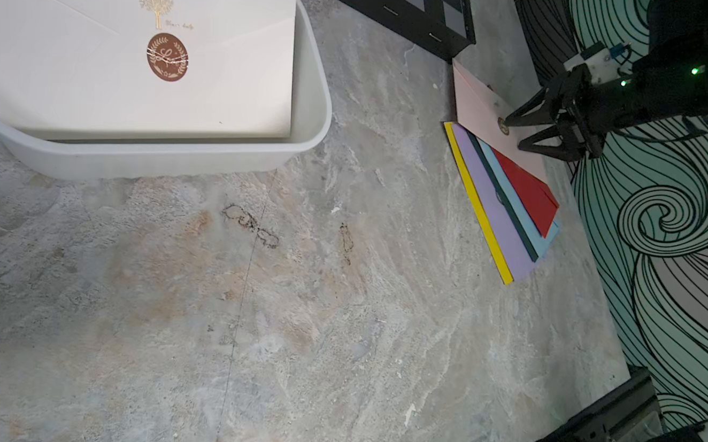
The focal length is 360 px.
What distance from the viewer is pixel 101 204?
240 mm

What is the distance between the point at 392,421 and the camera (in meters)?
0.34

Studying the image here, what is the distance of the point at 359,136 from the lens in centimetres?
42.5

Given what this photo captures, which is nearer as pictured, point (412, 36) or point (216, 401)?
point (216, 401)

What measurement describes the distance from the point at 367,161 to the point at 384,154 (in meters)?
0.03

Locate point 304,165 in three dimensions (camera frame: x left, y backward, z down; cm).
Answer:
(5.2, -36.5, -5.0)

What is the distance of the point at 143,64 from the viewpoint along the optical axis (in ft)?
0.81

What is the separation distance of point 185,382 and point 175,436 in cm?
3.4

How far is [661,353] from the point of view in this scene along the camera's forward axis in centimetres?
67.9

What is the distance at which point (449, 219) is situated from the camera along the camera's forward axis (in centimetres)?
47.9

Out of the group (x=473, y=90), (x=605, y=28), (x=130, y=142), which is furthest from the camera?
(x=605, y=28)

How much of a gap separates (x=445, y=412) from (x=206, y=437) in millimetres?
253

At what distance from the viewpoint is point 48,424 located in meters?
0.18

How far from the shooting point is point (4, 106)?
0.20 metres

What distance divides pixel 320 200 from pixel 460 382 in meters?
0.25

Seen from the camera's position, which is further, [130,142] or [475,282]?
[475,282]

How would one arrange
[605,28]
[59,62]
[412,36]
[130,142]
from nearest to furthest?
[59,62] < [130,142] < [412,36] < [605,28]

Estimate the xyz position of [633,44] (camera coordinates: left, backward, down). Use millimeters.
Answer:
(-460, -713, -272)

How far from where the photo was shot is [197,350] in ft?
0.82

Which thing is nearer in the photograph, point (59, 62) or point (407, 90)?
point (59, 62)

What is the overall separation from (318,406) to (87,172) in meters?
0.25

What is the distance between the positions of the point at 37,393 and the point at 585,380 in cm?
66.2

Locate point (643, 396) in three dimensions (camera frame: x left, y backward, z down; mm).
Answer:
(-478, -653, 280)
